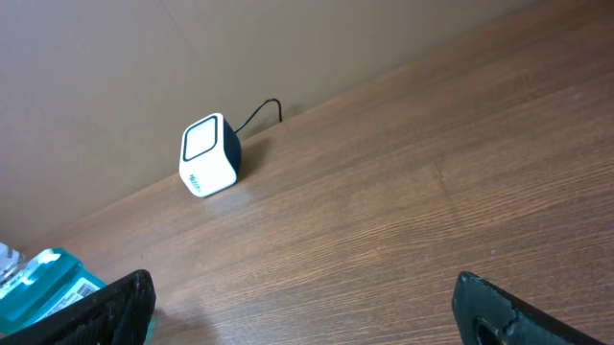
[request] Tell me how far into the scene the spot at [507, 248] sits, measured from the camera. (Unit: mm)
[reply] Somewhere near 228 mm.
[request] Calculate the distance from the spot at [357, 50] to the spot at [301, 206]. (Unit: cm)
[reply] My estimate is 34.4 cm.
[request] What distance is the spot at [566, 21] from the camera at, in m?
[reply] About 0.416 m.
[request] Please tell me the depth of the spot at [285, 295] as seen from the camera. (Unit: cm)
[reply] Approximately 29.3 cm.
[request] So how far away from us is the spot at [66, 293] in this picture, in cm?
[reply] I'd estimate 29.6 cm.
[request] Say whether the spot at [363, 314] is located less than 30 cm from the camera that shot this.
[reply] yes
